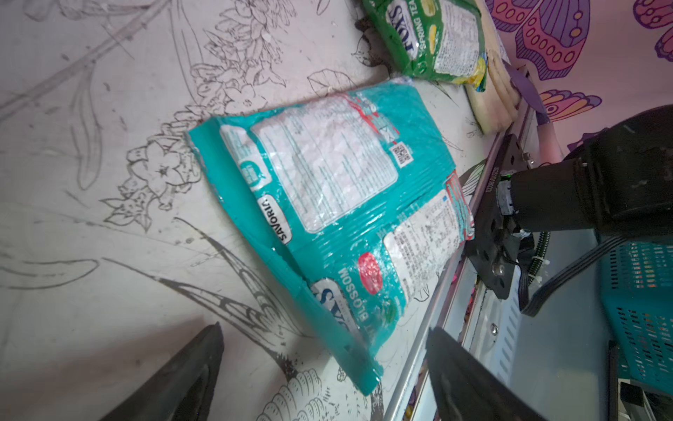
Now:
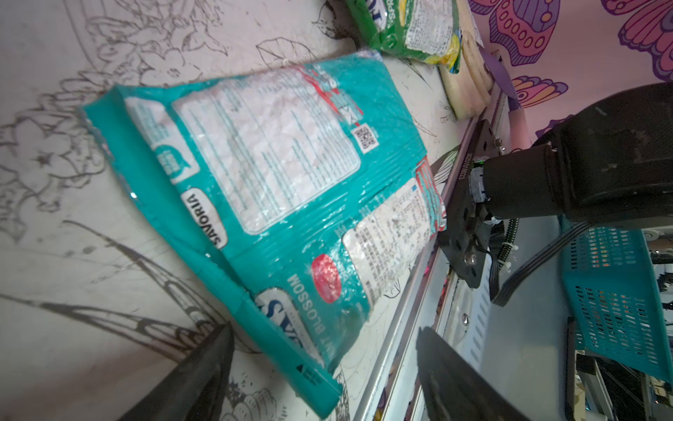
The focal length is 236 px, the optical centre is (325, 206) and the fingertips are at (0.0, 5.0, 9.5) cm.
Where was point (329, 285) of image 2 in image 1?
[372, 279]
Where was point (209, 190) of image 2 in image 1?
[278, 196]
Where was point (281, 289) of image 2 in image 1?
[332, 280]
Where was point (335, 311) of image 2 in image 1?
[377, 302]
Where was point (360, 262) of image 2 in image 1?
[398, 261]
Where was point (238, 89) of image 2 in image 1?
[300, 116]
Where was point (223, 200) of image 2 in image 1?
[289, 204]
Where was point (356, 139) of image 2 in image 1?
[394, 155]
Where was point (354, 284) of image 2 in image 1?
[393, 280]
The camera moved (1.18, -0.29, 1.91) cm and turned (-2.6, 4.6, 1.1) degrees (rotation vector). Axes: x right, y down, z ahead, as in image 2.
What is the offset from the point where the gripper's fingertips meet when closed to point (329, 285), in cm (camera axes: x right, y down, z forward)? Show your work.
Match in image 1: (372, 279)
Lens distortion: small
Without the rotation = (372, 279) rotated by (2.6, -4.6, -1.1) degrees = (353, 266)
Parallax in x = 353 - 329 = 24 px
Pixels from centre = 353 - 325 = 28 px
Depth = (focal length × move right - pixels from centre × move ahead) / parallax = (236 × 1.18 - 28 × 1.91) / 24 = (278.48 - 53.48) / 24 = 225 / 24 = 9.4 cm
Right of the camera ≈ 0.2 cm
Down from the camera ≈ 2.9 cm
Offset = (right, down, depth) - fingertips = (0.2, 2.9, 9.4) - (0.0, 5.0, 9.5) = (0.2, -2.1, -0.1) cm
Would closing now pinch that exact spot? no
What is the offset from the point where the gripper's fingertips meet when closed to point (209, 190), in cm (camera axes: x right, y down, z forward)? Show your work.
Match in image 1: (278, 196)
Lens distortion: small
Without the rotation = (278, 196) rotated by (2.6, -4.6, -1.1) degrees = (257, 186)
Parallax in x = 257 - 209 = 48 px
Pixels from centre = 257 - 325 = -68 px
Depth = (focal length × move right - pixels from centre × move ahead) / parallax = (236 × 1.18 - (-68) × 1.91) / 48 = (278.48 - (-129.88)) / 48 = 408.36 / 48 = 8.5 cm
Right of the camera = (x - centre x) × depth / focal length = (209 - 325) × 8.5 / 236 = -4.2 cm
Down from the camera = (y - centre y) × depth / focal length = (190 - 206) × 8.5 / 236 = -0.6 cm
Offset = (right, down, depth) - fingertips = (-4.2, -0.6, 8.5) - (0.0, 5.0, 9.5) = (-4.2, -5.6, -1.0) cm
Would closing now pinch that exact spot? no
